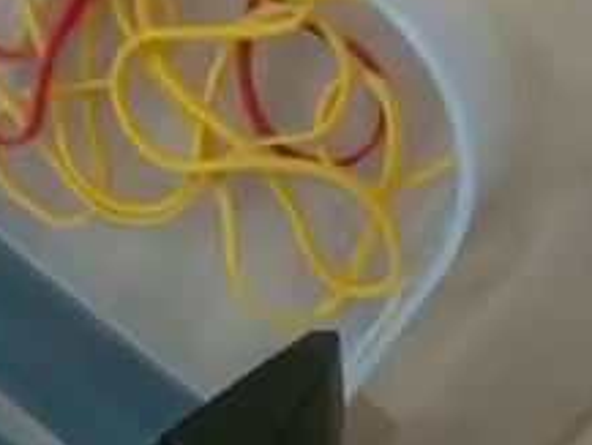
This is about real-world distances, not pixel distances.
**Question:** Let me check the distance from the spot at pixel (x=358, y=148) to the spot at pixel (x=492, y=356).
**Answer:** around 57 millimetres

**Question:** How far does the spot at pixel (x=530, y=260) lie from the point of view of this shot?
**Answer:** around 193 millimetres

**Question:** How far into the scene is the spot at pixel (x=585, y=285), counting from the camera?
**Answer:** around 190 millimetres

**Question:** whats closer to the camera the spot at pixel (x=197, y=440) or the spot at pixel (x=143, y=249)
**Answer:** the spot at pixel (x=197, y=440)

**Question:** How far back from the lens is the spot at pixel (x=358, y=148)?
**Answer:** around 202 millimetres

